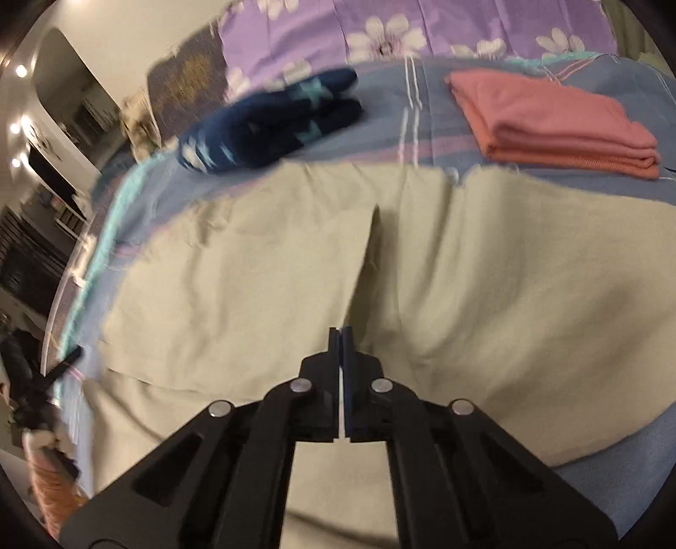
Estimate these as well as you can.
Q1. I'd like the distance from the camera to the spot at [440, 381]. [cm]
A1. I'd estimate 10.5cm.

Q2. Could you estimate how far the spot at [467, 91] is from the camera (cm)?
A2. 18.9cm or so.

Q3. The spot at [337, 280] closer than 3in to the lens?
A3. No.

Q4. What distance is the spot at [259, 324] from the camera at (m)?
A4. Roughly 0.165m from the viewpoint.

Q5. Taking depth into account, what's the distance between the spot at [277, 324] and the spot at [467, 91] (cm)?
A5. That's roughly 27.0cm.

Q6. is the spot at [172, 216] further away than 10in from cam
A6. Yes.

